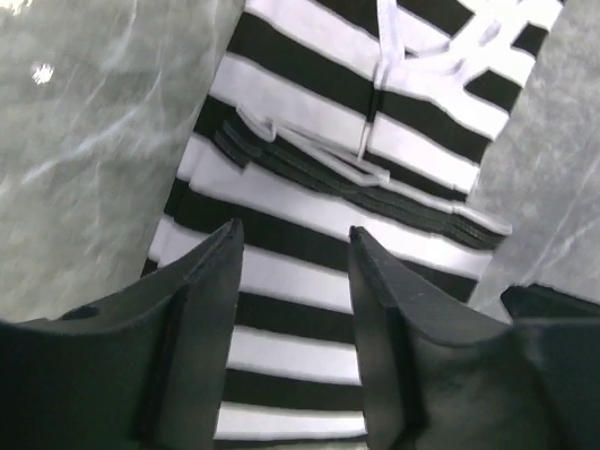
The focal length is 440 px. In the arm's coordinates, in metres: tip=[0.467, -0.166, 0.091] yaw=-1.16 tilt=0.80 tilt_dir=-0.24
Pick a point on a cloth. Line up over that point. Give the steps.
Cloth: pixel (425, 8)
Where the gripper would land: (228, 189)
Offset right in the image ≈ 0.117 m
Offset up in the image ≈ 0.084 m
Image right, in the arm's axes = (cos(yaw), sin(yaw)) = (cos(-1.16), sin(-1.16)) = (0.399, -0.917)
Image up, in the arm's axes = (-sin(yaw), cos(yaw)) = (0.917, 0.399)
Move = offset right × image right + offset up × image up = 0.117 × (0.399, -0.917) + 0.084 × (0.917, 0.399) = (0.124, -0.074) m
New position = tip + move = (0.467, -0.166) + (0.124, -0.074) = (0.591, -0.240) m
Distance to move = √(0.124² + (-0.074)²) = 0.144 m
Lined up before moving (within 0.02 m)? 0.144 ≥ 0.02, so no
